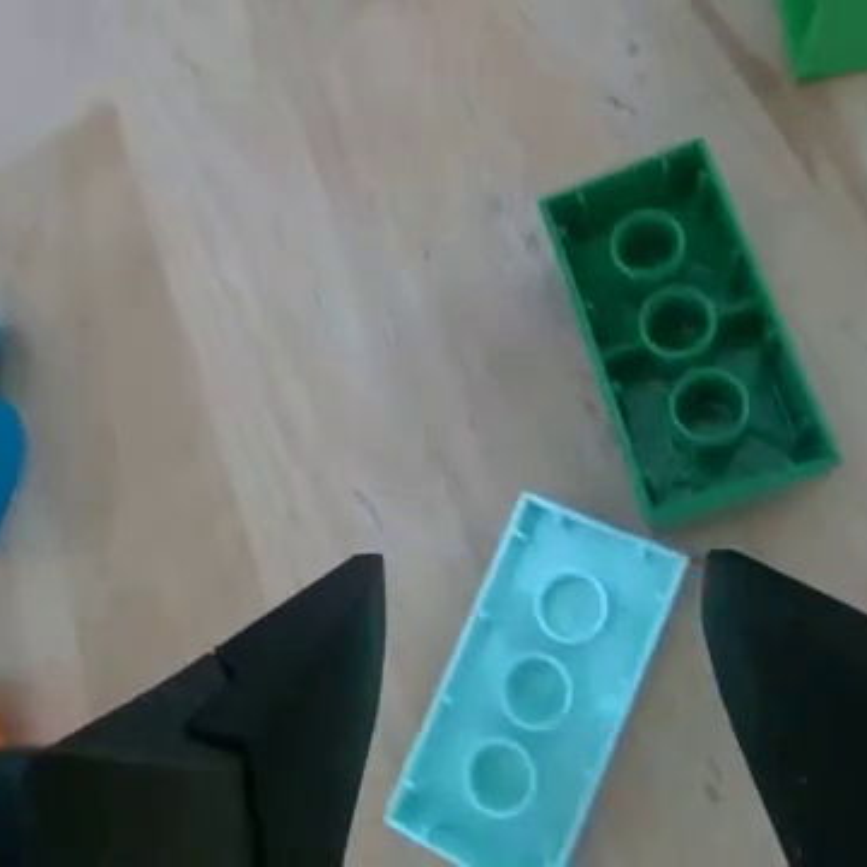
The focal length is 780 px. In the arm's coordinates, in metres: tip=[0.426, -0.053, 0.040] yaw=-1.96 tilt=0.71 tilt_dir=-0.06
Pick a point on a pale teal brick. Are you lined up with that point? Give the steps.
Pale teal brick: pixel (538, 694)
Where the gripper would land if it went straight down: (570, 599)
Error right in the picture ≈ -0.007 m
Error up in the picture ≈ -0.016 m
Picture right, in the arm's axes = (cos(yaw), sin(yaw)) = (cos(-1.96), sin(-1.96)) = (-0.379, -0.925)
Picture up, in the arm's axes = (-sin(yaw), cos(yaw)) = (0.925, -0.379)
Move = error right · picture right + error up · picture up = -0.007 · (-0.379, -0.925) + (-0.016) · (0.925, -0.379) = (-0.012, 0.013) m
Goal = tip + move = (0.426, -0.053) + (-0.012, 0.013) = (0.414, -0.040) m
Distance to move = √((-0.012)² + 0.013²) = 0.018 m
Lined up (within 0.02 m)? 0.018 < 0.02, so yes
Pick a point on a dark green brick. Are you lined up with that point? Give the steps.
Dark green brick: pixel (689, 326)
Where the gripper would land if it went straight down: (570, 599)
Error right in the picture ≈ 0.025 m
Error up in the picture ≈ 0.047 m
Picture right, in the arm's axes = (cos(yaw), sin(yaw)) = (cos(-1.96), sin(-1.96)) = (-0.379, -0.925)
Picture up, in the arm's axes = (-sin(yaw), cos(yaw)) = (0.925, -0.379)
Move = error right · picture right + error up · picture up = 0.025 · (-0.379, -0.925) + 0.047 · (0.925, -0.379) = (0.034, -0.041) m
Goal = tip + move = (0.426, -0.053) + (0.034, -0.041) = (0.460, -0.094) m
Distance to move = √(0.034² + (-0.041)²) = 0.053 m
Lined up (within 0.02 m)? 0.053 ≥ 0.02, so no
